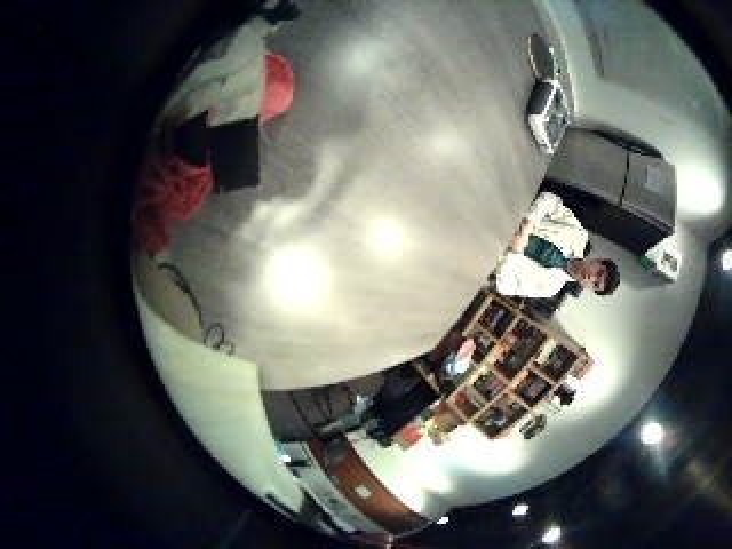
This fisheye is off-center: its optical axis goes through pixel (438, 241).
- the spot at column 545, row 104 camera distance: 10.3 inches.
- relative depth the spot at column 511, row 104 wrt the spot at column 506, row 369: -52.6 inches.
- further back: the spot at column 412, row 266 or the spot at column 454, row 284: The spot at column 454, row 284.
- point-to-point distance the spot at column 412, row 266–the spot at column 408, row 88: 9.7 inches.
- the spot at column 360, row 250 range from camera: 7.9 inches.
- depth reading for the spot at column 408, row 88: 5.8 inches.
